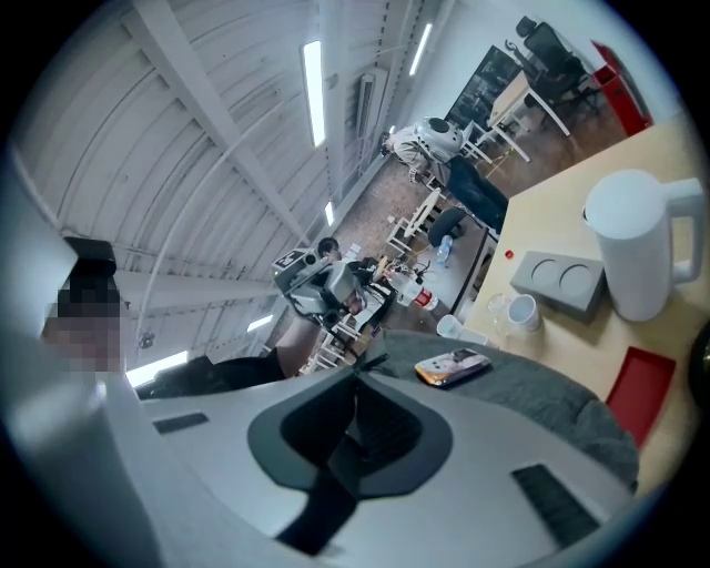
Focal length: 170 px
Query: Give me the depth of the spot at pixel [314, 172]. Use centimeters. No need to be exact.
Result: Approximately 299 cm.
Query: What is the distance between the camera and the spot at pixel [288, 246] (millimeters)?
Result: Around 3751 mm.
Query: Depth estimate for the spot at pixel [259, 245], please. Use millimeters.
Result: The camera is 2764 mm from the spot at pixel [259, 245].
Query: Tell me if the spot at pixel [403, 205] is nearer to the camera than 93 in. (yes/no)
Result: no
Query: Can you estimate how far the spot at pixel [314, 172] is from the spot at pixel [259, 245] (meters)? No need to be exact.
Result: Close to 1.82 m.
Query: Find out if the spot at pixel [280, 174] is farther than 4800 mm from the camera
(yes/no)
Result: no
